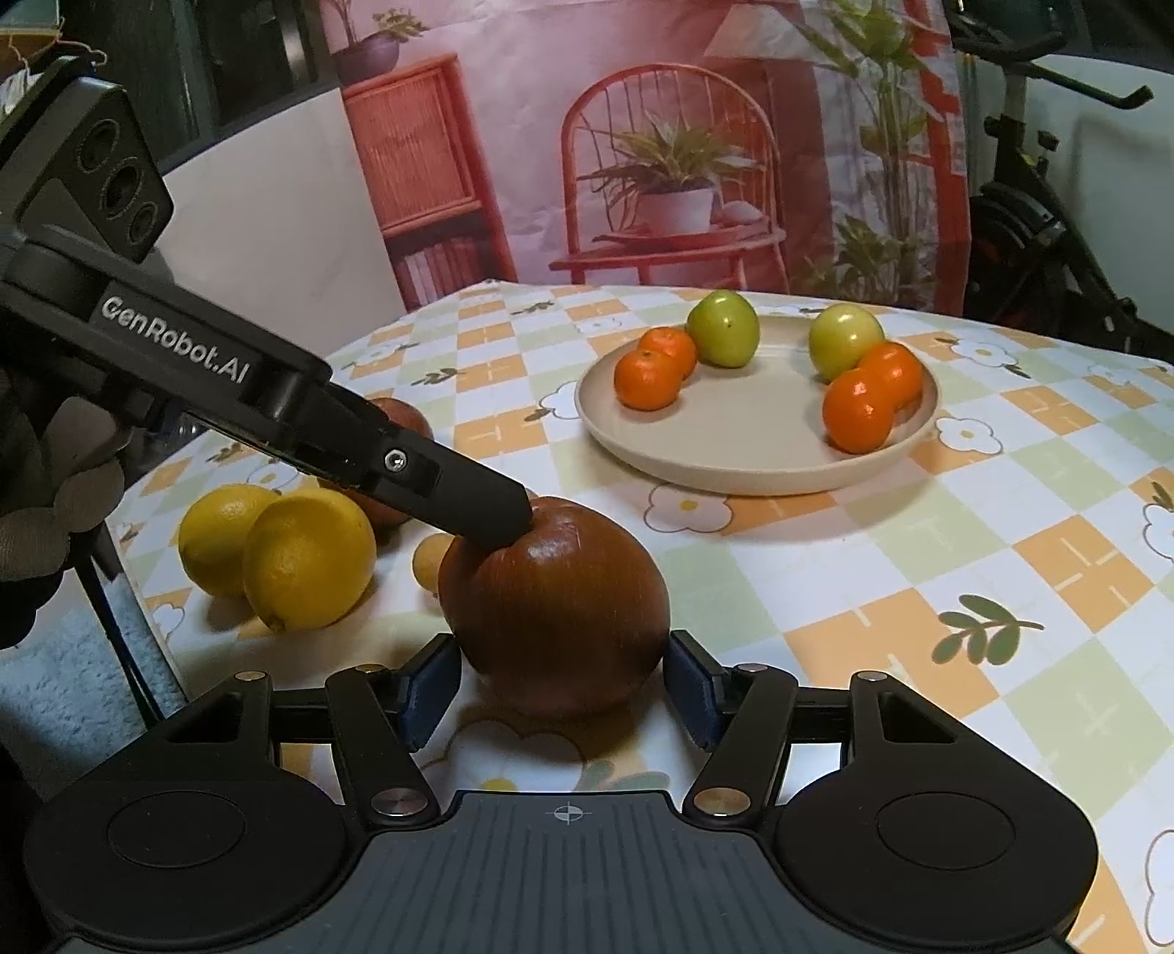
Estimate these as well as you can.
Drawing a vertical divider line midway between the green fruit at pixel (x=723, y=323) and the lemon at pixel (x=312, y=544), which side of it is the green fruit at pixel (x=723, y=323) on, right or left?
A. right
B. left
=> A.
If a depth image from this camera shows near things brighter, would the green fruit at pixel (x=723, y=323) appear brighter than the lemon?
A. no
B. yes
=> A.
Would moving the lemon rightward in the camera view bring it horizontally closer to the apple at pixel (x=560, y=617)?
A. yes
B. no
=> A.
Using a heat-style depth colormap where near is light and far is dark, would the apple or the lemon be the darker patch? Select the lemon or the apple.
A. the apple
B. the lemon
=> B.
